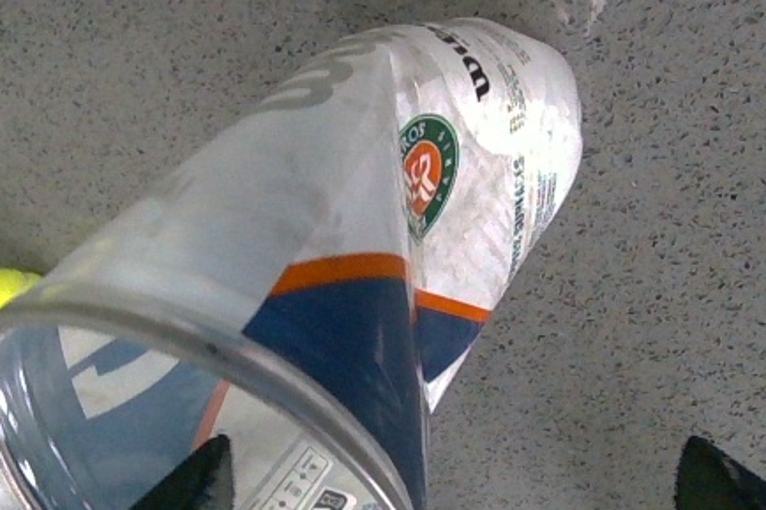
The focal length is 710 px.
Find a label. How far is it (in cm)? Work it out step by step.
Pixel: (429, 147)
Opposite edges: (429, 115), (429, 228)
Apparent size = 228 - 115 = 113 px
Physical size ~ 2.6 cm
Depth = focal length * physical size / apparent size = 710 * 2.6 / 113 = 16.3 cm
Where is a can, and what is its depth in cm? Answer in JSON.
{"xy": [304, 272], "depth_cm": 9.8}
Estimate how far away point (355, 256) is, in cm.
10.6
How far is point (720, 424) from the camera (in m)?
0.30
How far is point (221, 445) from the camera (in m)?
0.09
